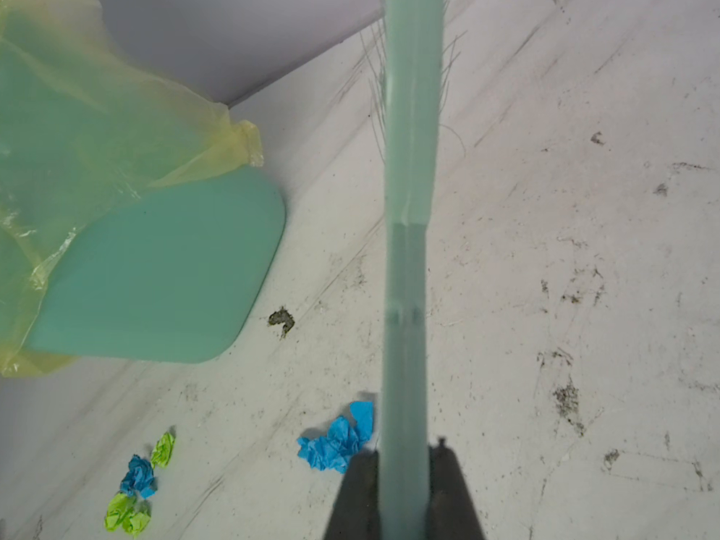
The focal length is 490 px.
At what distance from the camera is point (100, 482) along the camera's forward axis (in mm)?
550

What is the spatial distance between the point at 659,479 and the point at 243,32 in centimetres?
53.5

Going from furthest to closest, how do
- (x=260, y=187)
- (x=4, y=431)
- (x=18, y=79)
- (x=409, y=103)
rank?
(x=4, y=431) > (x=260, y=187) > (x=18, y=79) > (x=409, y=103)

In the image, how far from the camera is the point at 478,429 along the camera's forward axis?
0.336 meters

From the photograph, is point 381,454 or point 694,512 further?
point 694,512

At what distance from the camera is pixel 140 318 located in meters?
0.399

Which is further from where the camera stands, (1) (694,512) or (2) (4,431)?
(2) (4,431)

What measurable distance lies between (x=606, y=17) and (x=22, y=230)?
1.390 feet

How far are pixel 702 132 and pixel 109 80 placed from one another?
39.2 centimetres

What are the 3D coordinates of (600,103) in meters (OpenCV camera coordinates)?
(0.178, -0.115, 0.334)

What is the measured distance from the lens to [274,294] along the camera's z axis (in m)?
0.476

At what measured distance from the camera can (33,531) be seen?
592 mm

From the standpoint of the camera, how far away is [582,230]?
1.056ft

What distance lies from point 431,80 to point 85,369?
65.1 cm

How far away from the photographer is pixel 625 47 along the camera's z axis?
0.332 metres

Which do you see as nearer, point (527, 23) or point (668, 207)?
point (668, 207)

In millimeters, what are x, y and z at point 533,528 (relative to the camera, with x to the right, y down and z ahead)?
(104, 140, 303)

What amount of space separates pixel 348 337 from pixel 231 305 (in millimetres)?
119

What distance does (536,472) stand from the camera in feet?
1.013

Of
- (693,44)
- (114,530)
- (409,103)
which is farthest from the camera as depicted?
(114,530)

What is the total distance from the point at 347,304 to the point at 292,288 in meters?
0.066

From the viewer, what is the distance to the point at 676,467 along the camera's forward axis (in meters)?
0.268

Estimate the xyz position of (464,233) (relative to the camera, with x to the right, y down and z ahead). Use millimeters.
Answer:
(82, -28, 375)
